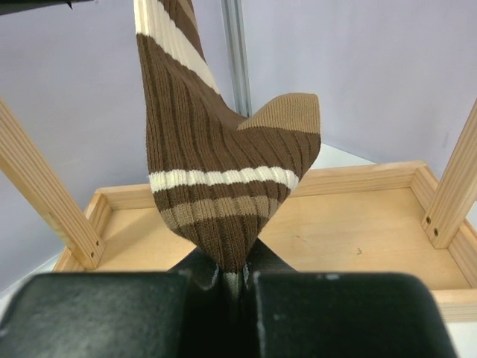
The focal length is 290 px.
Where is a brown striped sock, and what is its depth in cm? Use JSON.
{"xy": [224, 168], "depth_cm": 9.9}
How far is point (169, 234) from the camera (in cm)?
48.6
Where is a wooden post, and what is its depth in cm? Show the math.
Position in the image: (24, 165)
Opposite edges: (26, 198), (56, 176)
Size in the image = √((56 − 26)² + (198 − 176)²) = 37 px
True size ≈ 4.5 cm
Depth = focal length × true size / size in the image = 290 × 4.5 / 37 = 35.3 cm
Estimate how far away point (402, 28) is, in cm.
43.4
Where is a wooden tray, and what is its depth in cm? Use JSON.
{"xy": [380, 216], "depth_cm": 45.9}
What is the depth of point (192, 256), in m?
0.091
